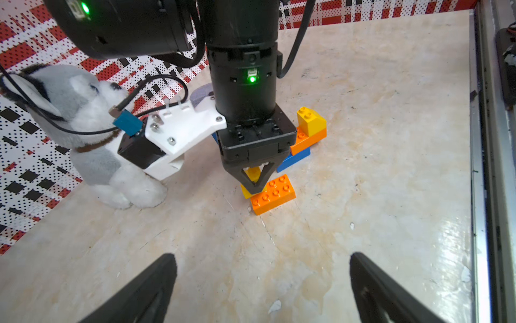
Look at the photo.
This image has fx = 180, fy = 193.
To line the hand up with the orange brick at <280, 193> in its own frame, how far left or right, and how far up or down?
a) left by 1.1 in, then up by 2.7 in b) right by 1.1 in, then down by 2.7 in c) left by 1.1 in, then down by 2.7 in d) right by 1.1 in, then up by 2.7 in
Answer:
b
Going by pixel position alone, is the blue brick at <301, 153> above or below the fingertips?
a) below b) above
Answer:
b
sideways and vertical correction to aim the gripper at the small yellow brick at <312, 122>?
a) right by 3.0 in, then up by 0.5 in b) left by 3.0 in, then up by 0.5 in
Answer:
a
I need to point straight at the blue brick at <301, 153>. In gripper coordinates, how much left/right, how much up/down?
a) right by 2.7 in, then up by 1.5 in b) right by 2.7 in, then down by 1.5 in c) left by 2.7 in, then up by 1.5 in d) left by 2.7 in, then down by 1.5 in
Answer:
b
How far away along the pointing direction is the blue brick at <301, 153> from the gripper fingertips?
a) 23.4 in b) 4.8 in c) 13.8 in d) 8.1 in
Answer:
d
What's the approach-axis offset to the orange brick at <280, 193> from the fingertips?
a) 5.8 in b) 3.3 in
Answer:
a
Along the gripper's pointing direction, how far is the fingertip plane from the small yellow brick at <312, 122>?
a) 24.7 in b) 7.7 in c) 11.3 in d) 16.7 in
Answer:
b
